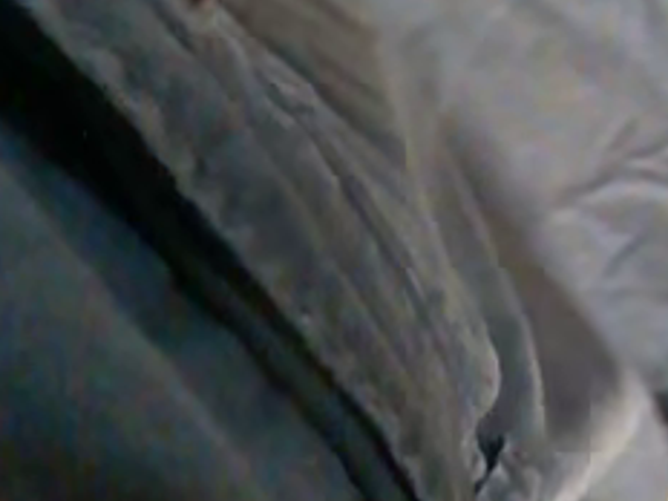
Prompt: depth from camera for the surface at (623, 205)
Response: 29.7 cm

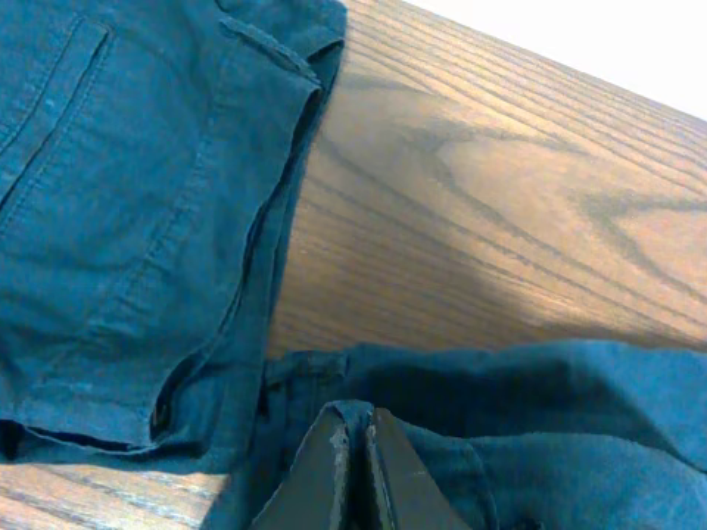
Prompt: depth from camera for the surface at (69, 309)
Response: 18.1 cm

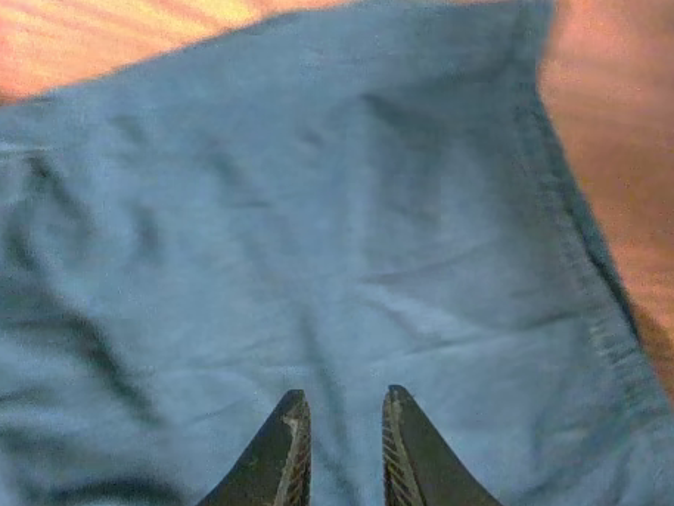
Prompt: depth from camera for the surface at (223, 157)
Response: 27.9 cm

